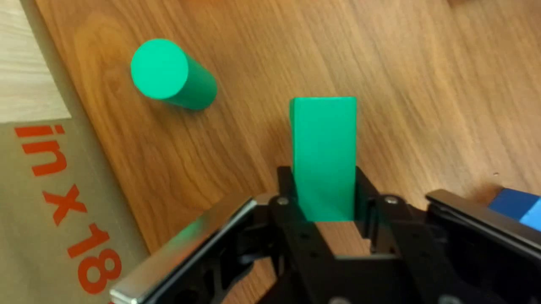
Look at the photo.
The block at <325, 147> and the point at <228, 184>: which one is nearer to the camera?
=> the block at <325, 147>
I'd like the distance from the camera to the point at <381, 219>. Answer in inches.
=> approx. 4.6 inches
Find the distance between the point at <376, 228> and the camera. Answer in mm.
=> approx. 127 millimeters
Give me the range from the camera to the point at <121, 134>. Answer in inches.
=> approx. 9.2 inches
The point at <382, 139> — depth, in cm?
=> approx. 21.7 centimeters
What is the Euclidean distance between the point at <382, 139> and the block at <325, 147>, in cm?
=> approx. 8.1 centimeters
